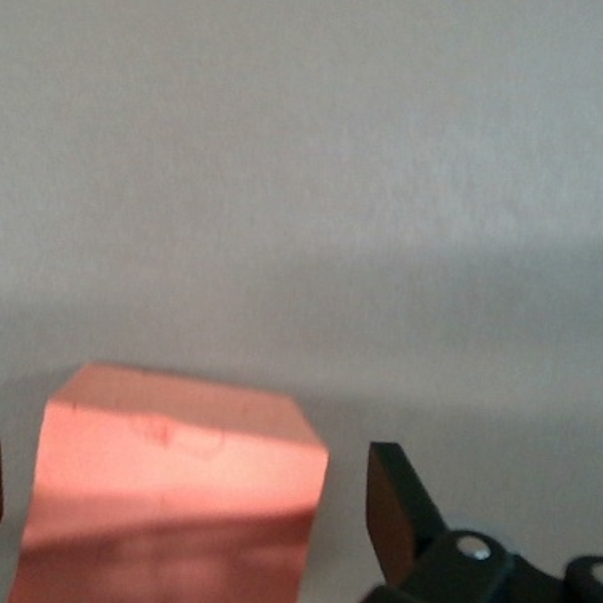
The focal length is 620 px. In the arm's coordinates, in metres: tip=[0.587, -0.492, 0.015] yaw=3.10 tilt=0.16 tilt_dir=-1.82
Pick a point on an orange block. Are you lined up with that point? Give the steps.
Orange block: at (174, 501)
Spot straight below the gripper: (185, 477)
Error right in the picture ≈ 0.000 m
Error up in the picture ≈ 0.007 m, after correcting for the viewing angle (in raw pixels, the point is below the landing spot)
Picture right, in the arm's axes = (cos(yaw), sin(yaw)) = (cos(3.10), sin(3.10)) = (-0.999, 0.042)
Picture up, in the arm's axes = (-sin(yaw), cos(yaw)) = (-0.042, -0.999)
Move = error right × picture right + error up × picture up = 0.000 × (-0.999, 0.042) + 0.007 × (-0.042, -0.999) = (0.000, -0.007) m
Goal = tip + move = (0.587, -0.492) + (0.000, -0.007) = (0.587, -0.499) m
Length of the move = √(0.000² + (-0.007)²) = 0.007 m
Lined up (within 0.02 m)? 0.007 < 0.02, so yes
